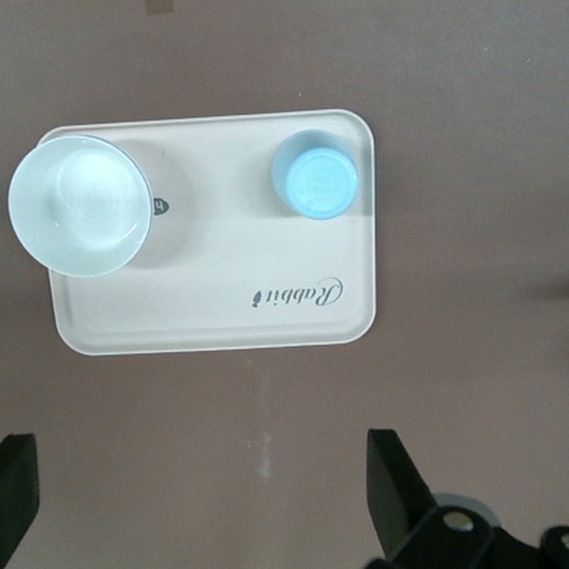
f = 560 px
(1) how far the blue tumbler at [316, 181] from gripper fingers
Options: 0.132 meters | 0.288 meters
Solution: 0.288 meters
